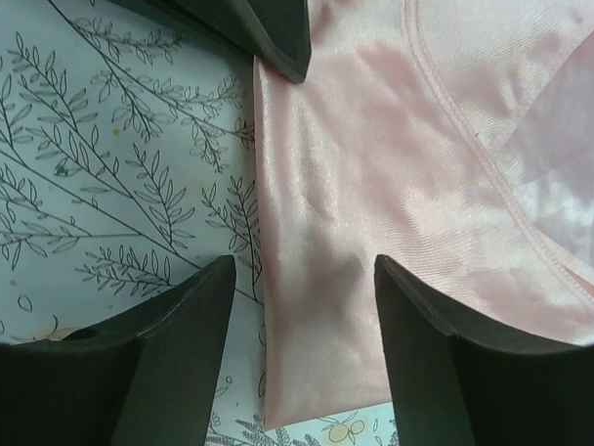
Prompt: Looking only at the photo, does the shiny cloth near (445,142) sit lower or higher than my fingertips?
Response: Higher

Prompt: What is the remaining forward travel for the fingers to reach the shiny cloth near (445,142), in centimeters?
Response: Approx. 6.1 cm

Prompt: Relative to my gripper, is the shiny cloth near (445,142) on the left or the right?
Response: Right

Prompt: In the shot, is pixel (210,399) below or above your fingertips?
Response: Below

